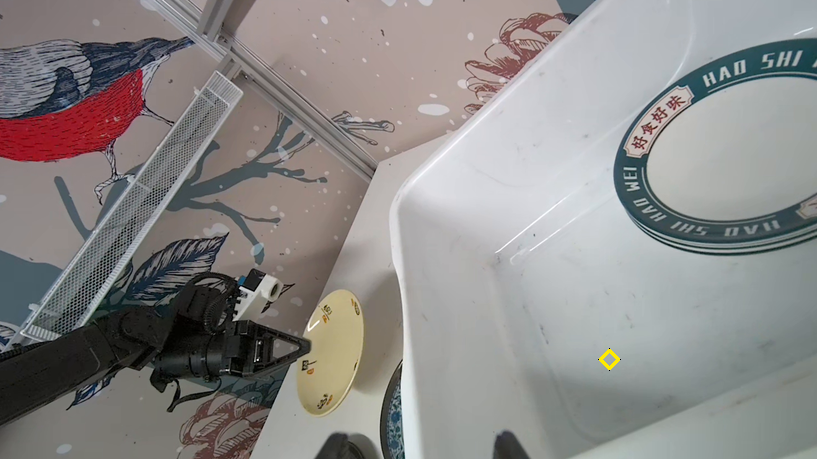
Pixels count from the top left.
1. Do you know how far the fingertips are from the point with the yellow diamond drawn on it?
0.277 meters.
